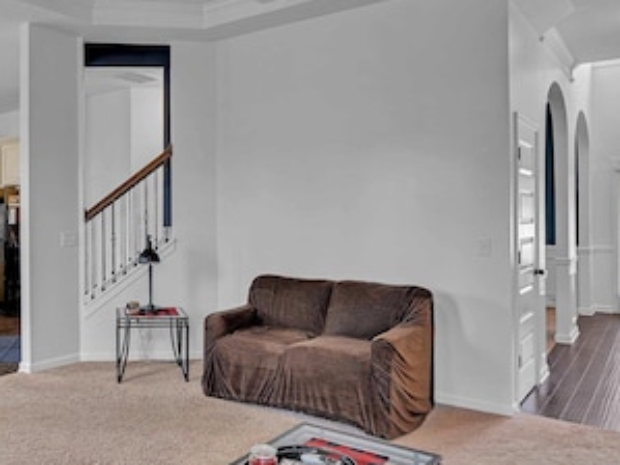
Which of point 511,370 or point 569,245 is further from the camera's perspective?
point 569,245

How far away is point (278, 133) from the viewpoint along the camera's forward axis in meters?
5.32

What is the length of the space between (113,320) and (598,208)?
264 inches

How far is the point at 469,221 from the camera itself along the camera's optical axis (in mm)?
4632

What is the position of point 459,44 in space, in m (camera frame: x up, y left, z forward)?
(1.30, -0.98, 4.60)

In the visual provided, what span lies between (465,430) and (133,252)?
3.04 meters

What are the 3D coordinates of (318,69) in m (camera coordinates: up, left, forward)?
(1.32, -0.04, 5.14)

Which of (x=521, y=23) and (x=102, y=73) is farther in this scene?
(x=102, y=73)

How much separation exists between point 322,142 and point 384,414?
2.21m

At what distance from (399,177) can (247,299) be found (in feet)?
5.24

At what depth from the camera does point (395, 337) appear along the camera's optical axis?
3.98 m

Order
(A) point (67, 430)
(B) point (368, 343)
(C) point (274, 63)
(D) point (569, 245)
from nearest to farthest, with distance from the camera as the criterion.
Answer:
(A) point (67, 430), (B) point (368, 343), (C) point (274, 63), (D) point (569, 245)

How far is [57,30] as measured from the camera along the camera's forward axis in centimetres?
496

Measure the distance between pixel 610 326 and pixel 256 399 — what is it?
5421mm

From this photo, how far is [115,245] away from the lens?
546 cm

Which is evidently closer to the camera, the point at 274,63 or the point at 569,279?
the point at 274,63

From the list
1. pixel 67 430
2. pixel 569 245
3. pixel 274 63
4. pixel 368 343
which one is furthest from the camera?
pixel 569 245

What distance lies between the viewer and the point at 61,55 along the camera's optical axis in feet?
16.5

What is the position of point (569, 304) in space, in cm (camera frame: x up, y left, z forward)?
(-72, -255, 718)

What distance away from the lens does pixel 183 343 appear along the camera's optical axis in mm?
5257

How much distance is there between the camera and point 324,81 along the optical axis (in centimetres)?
512

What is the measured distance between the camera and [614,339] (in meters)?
7.42

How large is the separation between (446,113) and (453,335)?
155cm
